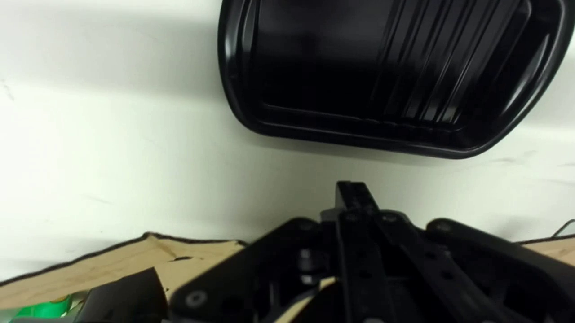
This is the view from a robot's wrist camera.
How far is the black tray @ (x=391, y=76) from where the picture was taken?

28.3 centimetres

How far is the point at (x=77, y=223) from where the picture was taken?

38.6 centimetres

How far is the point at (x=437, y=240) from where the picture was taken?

11.7 centimetres

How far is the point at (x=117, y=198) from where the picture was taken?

36.2 centimetres

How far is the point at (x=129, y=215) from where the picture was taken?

37.8 centimetres

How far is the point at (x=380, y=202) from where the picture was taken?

37.3 centimetres

